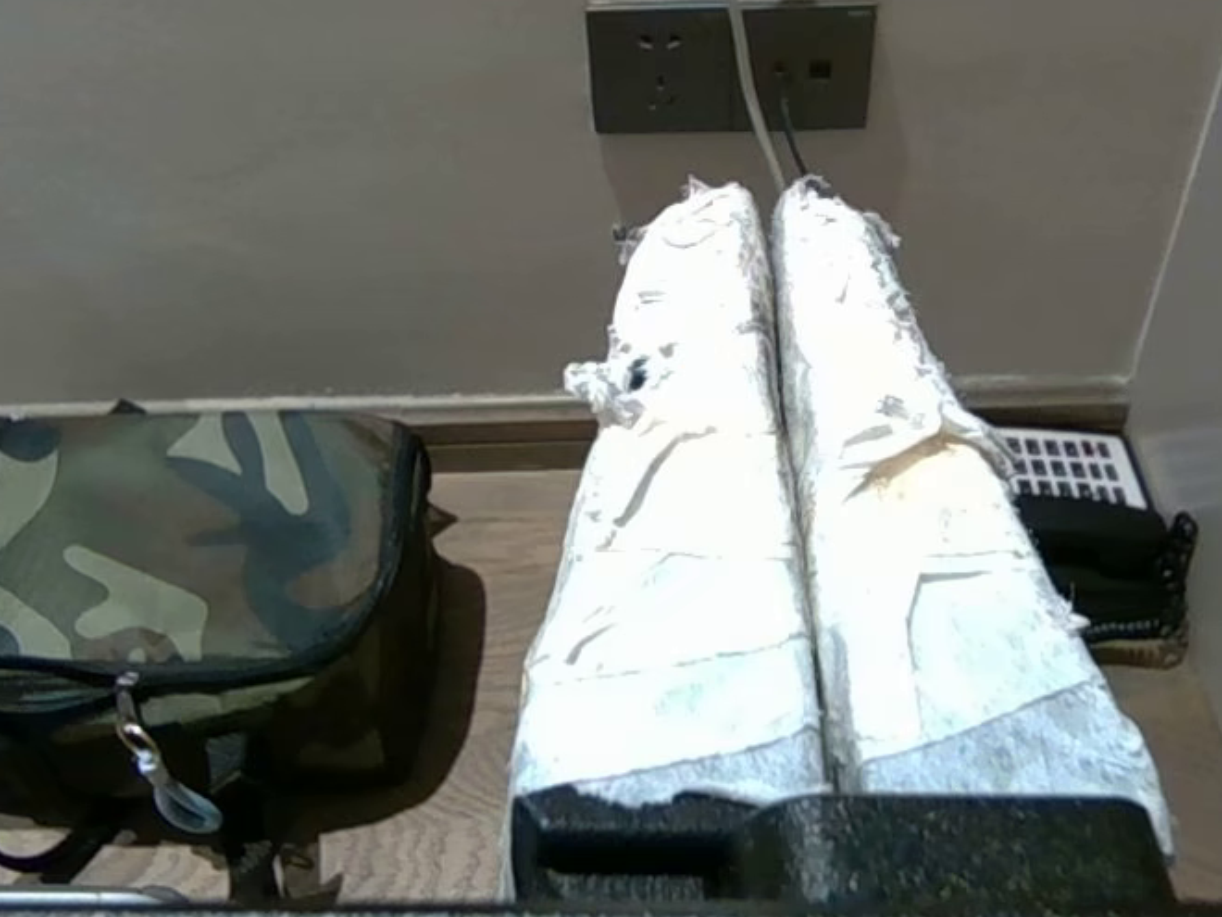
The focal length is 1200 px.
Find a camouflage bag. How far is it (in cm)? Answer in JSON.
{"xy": [132, 630], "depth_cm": 67.9}
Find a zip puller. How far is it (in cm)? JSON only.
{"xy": [182, 806], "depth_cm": 70.9}
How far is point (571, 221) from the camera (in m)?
0.83
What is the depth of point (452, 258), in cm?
85.4
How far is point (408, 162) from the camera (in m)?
0.80
